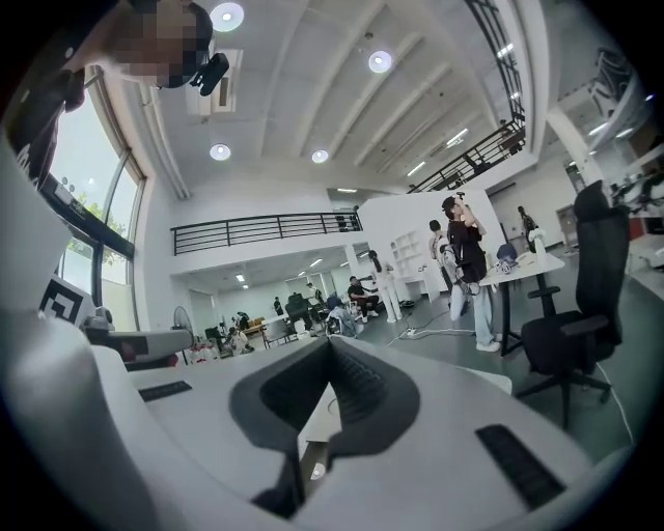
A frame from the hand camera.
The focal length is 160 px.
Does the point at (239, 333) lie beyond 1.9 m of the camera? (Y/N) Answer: Y
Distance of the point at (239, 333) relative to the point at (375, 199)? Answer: 6.11 m
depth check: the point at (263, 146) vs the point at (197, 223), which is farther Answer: the point at (263, 146)
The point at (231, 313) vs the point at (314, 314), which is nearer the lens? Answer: the point at (314, 314)
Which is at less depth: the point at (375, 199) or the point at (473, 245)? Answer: the point at (473, 245)
